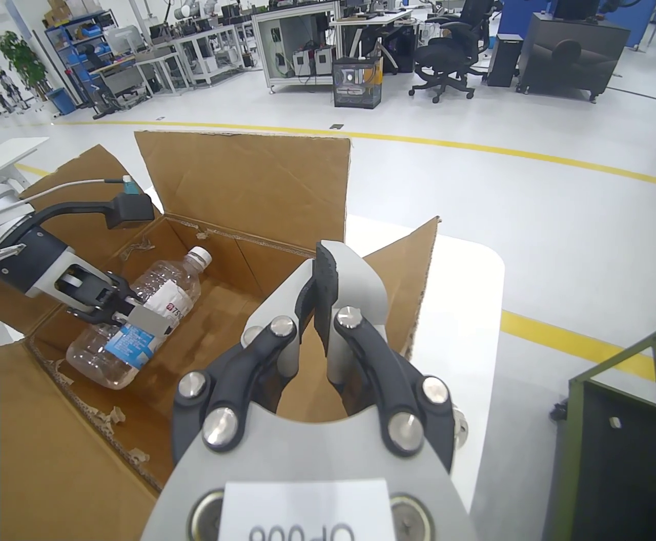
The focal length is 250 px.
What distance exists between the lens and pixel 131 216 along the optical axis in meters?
0.266

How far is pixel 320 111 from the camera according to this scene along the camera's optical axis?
264.4 cm

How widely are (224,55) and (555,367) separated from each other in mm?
5887

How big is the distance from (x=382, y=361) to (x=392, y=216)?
1445 millimetres

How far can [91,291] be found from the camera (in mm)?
220

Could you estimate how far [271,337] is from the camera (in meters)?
0.081

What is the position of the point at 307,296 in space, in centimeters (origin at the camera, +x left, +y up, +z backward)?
(0.4, -1.5, -10.8)

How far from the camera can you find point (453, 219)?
4.404 feet

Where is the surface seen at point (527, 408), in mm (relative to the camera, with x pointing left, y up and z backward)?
(-692, -475, -746)

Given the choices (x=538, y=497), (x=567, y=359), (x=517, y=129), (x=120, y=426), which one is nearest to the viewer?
(x=120, y=426)

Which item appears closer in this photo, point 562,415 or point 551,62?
point 562,415

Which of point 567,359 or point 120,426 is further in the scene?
point 567,359

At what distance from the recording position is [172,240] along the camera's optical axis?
0.405m

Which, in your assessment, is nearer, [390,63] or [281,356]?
[281,356]

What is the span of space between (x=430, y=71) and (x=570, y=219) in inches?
87.31

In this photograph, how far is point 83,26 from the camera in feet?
12.427

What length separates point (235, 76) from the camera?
440.5 centimetres

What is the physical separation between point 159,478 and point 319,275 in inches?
8.05

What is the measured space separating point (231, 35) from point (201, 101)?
1665 mm

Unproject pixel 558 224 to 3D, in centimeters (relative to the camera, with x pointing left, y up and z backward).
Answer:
(-129.3, 21.0, -121.4)

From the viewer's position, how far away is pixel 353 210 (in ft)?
4.946

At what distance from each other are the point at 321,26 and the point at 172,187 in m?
3.666

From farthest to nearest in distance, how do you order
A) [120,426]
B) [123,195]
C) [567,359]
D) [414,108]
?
[414,108]
[567,359]
[123,195]
[120,426]
